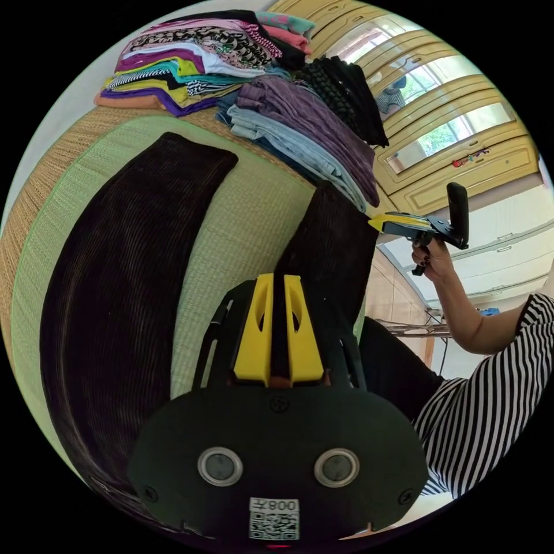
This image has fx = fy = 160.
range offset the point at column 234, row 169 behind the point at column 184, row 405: 0.229 meters.
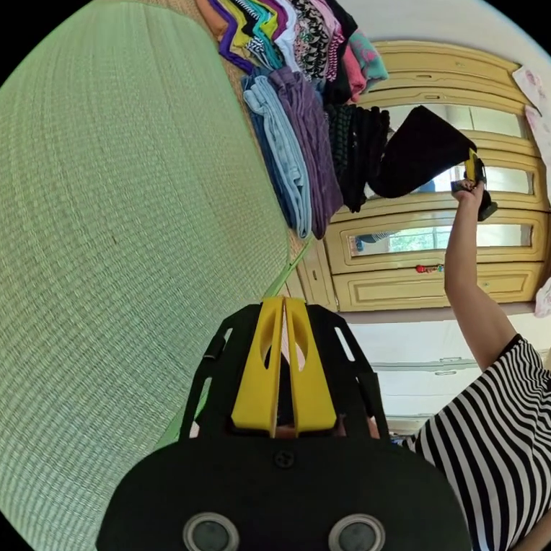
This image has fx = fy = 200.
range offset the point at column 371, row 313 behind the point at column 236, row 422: 1.551 meters.
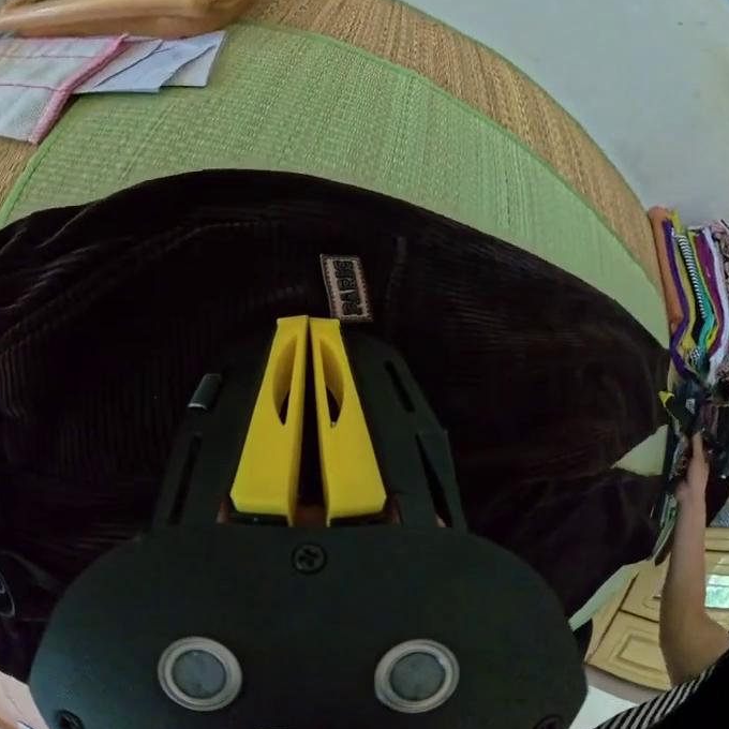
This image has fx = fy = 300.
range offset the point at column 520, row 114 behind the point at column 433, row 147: 0.092 meters.
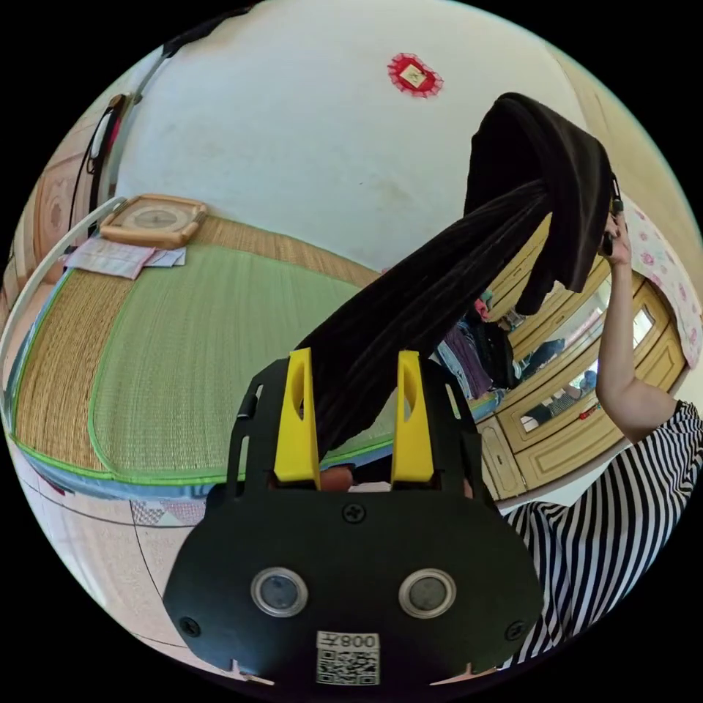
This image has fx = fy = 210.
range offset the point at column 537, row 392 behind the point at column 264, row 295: 0.657 meters.
